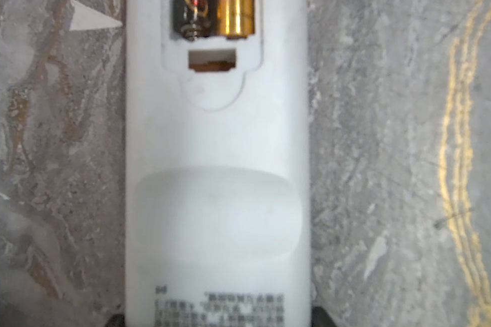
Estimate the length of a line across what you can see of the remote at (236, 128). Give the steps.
Physical size ≈ 4.6 cm
Endpoints: (126, 128), (308, 128)
Size in pixels = 308 - 126 = 182 px
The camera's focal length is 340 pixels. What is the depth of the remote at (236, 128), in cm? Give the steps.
Distance from the camera = focal length * physical size / size in pixels = 340 * 4.6 / 182 = 8.6 cm
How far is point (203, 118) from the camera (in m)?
0.08
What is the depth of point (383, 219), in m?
0.09
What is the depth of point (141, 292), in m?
0.08
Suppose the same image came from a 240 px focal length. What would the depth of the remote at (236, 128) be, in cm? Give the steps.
Distance from the camera = focal length * physical size / size in pixels = 240 * 4.6 / 182 = 6.1 cm
